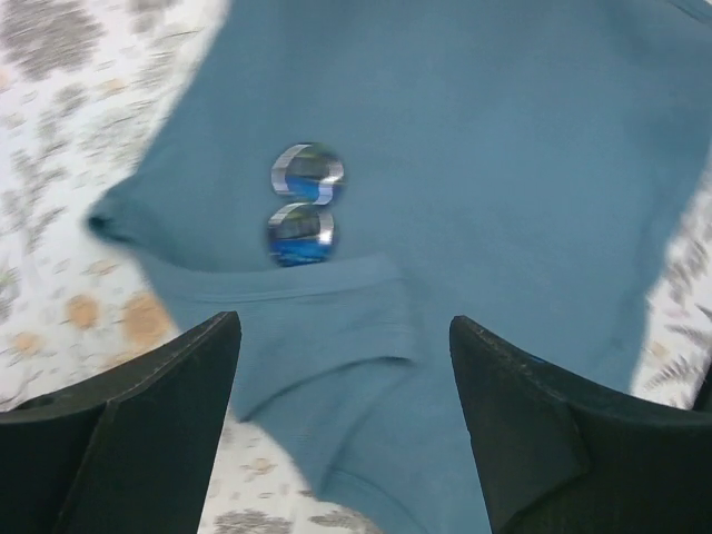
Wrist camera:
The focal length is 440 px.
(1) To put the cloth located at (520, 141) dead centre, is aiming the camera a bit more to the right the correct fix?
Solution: yes
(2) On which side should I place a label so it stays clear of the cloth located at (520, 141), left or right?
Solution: left
